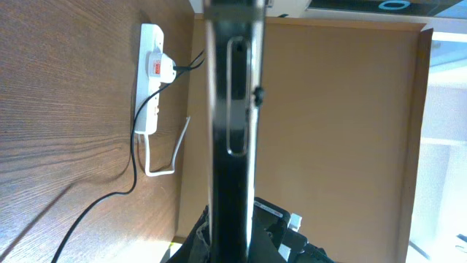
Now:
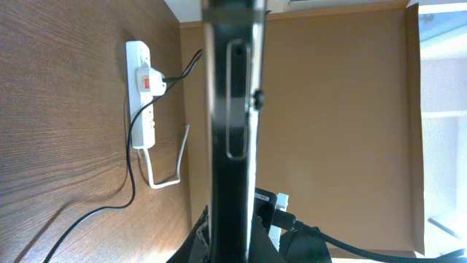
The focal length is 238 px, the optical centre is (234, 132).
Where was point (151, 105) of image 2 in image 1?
[158, 92]
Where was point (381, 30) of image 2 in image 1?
[393, 49]
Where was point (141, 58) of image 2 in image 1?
[154, 43]
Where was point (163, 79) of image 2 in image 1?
[174, 67]
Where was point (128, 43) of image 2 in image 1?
[143, 25]
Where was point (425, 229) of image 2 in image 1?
[408, 250]
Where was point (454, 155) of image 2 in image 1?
[441, 183]
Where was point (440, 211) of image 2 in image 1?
[421, 234]
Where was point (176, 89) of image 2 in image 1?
[181, 80]
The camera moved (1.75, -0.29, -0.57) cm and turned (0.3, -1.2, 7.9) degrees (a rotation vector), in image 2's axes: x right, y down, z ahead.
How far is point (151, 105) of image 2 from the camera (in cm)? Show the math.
Match in image 1: (158, 92)
Lens distortion: small
With the camera's turn undone = (158, 92) rotated by (-0.3, 1.2, -7.9) degrees = (159, 104)
Shift in x = 159 − 151 = 8 px, too small to triangulate
Estimated depth ≈ 48.8 cm
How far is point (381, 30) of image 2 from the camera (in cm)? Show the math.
Match in image 1: (393, 49)
Lens distortion: small
With the camera's turn undone = (393, 49) rotated by (-0.3, 1.2, -7.9) degrees = (387, 28)
Shift in x = 387 − 381 = 6 px, too small to triangulate
Estimated depth ≈ 78.7 cm
